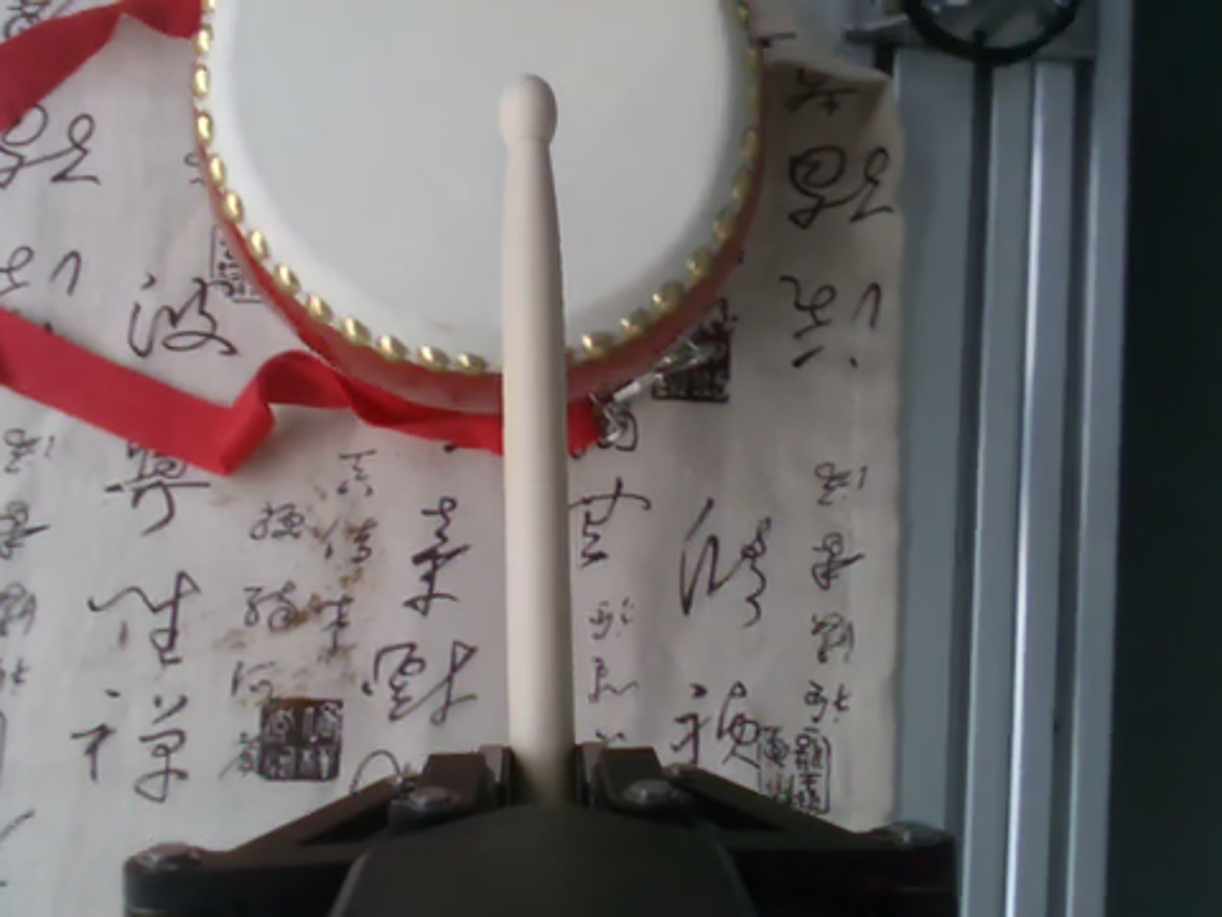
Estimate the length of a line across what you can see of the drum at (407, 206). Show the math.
Physical size ~ 15.5 cm
Edges: (215, 206), (752, 206)
Apparent size = 752 - 215 = 537 px
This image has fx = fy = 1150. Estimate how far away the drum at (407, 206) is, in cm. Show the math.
Depth = focal length * physical size / apparent size = 1150 * 15.5 / 537 = 33.2 cm
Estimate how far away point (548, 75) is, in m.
0.323
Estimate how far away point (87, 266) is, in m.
0.434
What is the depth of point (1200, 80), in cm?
55.5
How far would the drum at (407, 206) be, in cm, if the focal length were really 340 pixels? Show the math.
Depth = focal length * physical size / apparent size = 340 * 15.5 / 537 = 9.8 cm
